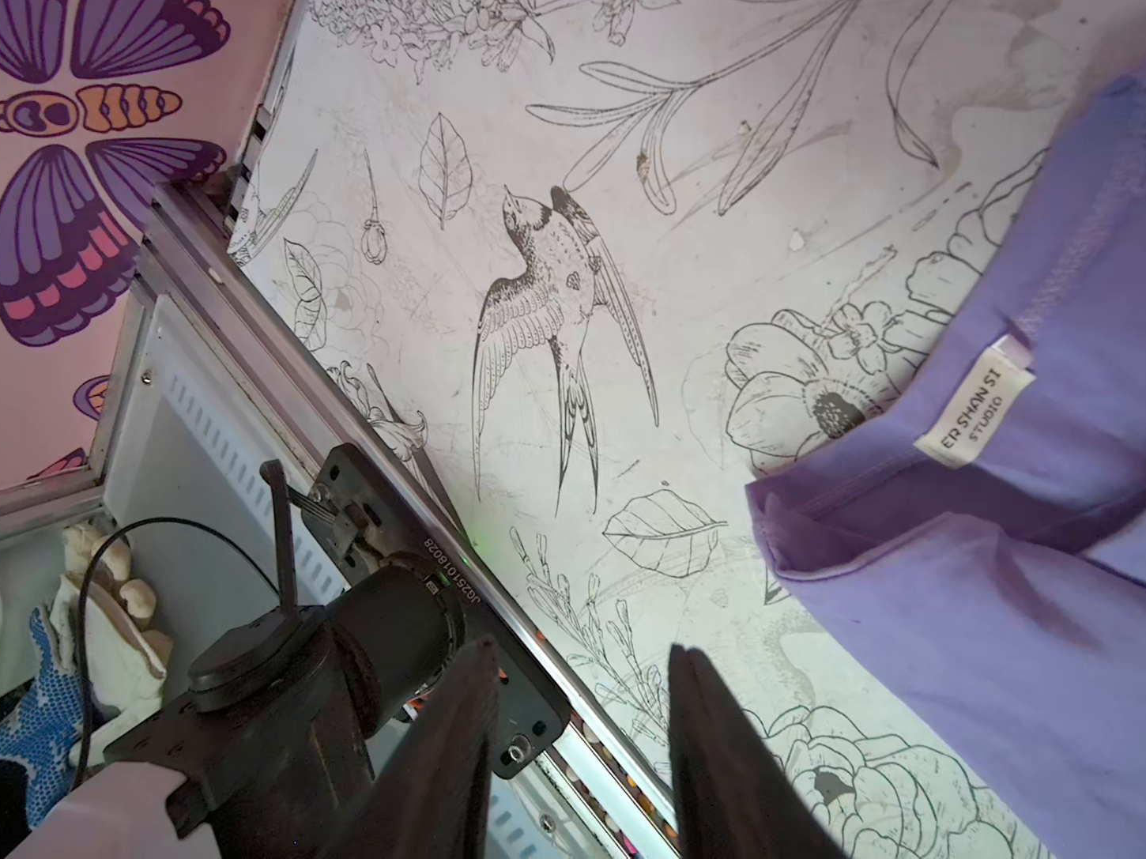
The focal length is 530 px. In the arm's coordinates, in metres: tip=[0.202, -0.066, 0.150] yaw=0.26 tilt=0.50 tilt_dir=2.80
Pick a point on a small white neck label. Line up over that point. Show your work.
Small white neck label: at (1000, 376)
Spot straight below the gripper: (725, 437)
Gap right in the image ≈ 0.090 m
Gap up in the image ≈ 0.033 m
Image right, in the arm's axes = (cos(yaw), sin(yaw)) = (cos(0.26), sin(0.26)) = (0.966, 0.257)
Image up, in the arm's axes = (-sin(yaw), cos(yaw)) = (-0.257, 0.966)
Move = gap right · image right + gap up · image up = 0.090 · (0.966, 0.257) + 0.033 · (-0.257, 0.966) = (0.078, 0.055) m
New position = tip + move = (0.202, -0.066) + (0.078, 0.055) = (0.280, -0.011) m
Distance to move = √(0.078² + 0.055²) = 0.095 m
Already lined up (within 0.02 m)? 0.095 ≥ 0.02, so no
